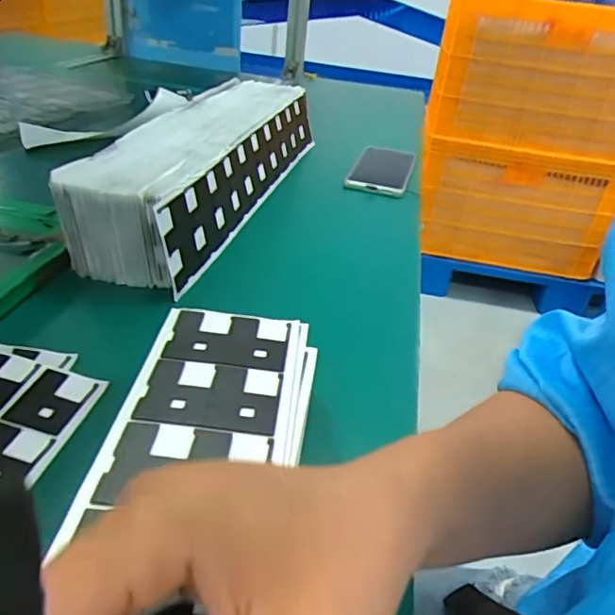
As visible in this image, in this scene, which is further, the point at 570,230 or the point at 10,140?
the point at 570,230

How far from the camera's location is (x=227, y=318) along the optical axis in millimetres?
334

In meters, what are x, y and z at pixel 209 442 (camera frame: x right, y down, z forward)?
(-0.045, 0.063, 0.251)

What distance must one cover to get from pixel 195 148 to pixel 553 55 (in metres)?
1.34

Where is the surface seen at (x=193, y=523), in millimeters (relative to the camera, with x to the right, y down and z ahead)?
(-26, 50, 123)

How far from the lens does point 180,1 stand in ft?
3.71

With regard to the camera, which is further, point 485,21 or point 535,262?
point 535,262

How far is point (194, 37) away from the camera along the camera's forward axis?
3.829 feet

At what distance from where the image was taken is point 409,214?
0.67 metres

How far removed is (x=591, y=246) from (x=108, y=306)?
1661 millimetres

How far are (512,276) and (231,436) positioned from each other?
168.2cm

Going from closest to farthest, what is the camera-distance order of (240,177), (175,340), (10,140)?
(175,340) < (240,177) < (10,140)

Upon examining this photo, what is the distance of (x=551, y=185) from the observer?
1629mm

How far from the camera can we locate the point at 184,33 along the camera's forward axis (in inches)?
46.19

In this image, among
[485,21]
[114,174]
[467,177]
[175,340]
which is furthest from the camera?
[467,177]

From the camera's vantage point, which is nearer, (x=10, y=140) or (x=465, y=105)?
(x=10, y=140)

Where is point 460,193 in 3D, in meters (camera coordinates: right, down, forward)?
(0.472, -0.350, 1.658)

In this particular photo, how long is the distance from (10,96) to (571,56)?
138.1 cm

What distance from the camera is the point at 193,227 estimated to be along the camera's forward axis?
17.61 inches

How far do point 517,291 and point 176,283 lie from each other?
1579mm

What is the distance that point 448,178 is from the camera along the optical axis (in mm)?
1629

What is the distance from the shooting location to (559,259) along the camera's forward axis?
1.73 metres

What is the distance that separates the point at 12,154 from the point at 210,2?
0.72m
